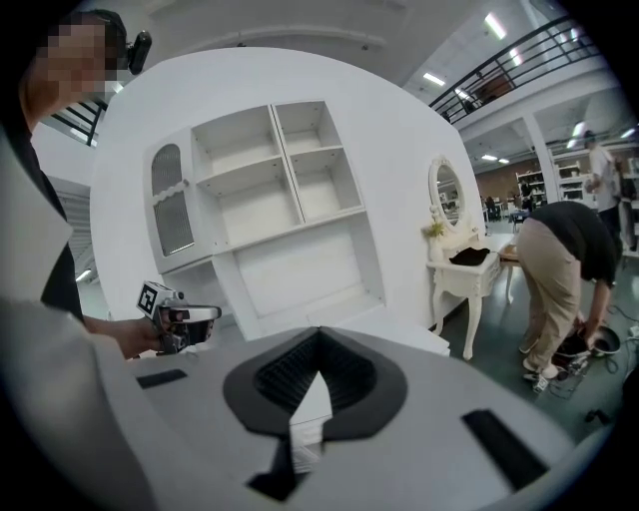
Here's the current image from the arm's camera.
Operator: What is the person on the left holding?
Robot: A handheld device with a square tag
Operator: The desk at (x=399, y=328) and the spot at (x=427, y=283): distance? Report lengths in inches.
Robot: 31.9
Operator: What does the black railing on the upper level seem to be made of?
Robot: It seems to be made of metal.
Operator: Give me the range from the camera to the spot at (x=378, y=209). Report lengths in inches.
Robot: 37.3
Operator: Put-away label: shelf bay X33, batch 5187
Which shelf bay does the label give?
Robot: X33
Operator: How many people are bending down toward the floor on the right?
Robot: One
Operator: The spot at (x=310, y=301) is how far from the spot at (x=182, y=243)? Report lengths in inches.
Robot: 28.6
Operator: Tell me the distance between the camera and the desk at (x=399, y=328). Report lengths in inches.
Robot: 21.6
